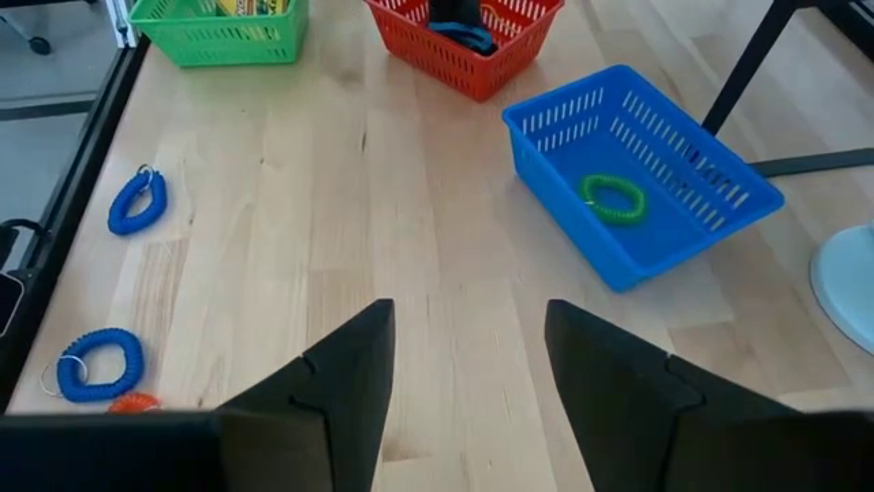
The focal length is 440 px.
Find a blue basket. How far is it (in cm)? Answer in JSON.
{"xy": [602, 127], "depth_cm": 36.8}
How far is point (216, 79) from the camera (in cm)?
44.1
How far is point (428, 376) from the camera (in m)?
0.28
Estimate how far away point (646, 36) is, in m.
0.45
